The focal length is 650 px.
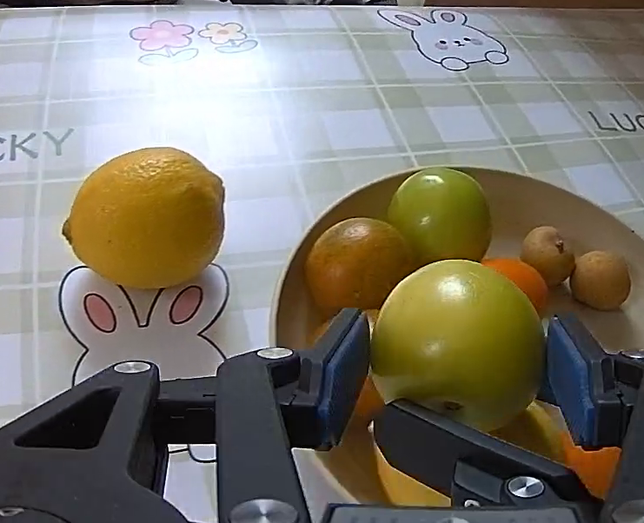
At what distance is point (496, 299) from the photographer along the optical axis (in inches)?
5.62

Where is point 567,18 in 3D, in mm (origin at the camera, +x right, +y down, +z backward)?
(204, -204, -493)

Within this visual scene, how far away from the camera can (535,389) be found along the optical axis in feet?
0.473

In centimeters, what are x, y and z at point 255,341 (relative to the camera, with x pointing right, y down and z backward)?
(-2.7, 3.2, -25.8)

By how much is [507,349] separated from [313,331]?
11.9 centimetres

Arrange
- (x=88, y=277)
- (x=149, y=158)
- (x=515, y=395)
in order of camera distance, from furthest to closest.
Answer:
(x=88, y=277), (x=149, y=158), (x=515, y=395)

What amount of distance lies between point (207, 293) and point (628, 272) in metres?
0.193

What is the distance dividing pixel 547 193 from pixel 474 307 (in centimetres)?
17.8

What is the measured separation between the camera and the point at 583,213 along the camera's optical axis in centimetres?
29.4

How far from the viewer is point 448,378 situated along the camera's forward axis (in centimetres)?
13.8

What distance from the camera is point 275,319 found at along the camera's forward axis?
23.3 cm

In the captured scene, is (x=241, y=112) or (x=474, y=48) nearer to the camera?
(x=241, y=112)

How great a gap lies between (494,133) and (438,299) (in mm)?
247

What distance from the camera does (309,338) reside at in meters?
0.247

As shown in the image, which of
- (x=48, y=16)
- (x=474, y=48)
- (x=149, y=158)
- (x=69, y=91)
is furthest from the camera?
(x=474, y=48)

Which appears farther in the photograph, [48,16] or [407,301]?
[48,16]

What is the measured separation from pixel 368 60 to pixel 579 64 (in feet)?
0.539

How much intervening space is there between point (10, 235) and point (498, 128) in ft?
0.895

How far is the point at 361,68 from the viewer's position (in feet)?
1.271

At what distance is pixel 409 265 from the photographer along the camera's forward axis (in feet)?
0.810

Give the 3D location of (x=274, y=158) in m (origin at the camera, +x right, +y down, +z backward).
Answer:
(-0.025, -0.051, -0.325)

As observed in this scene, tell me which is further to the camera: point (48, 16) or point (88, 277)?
point (48, 16)

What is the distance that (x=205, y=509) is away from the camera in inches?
8.36
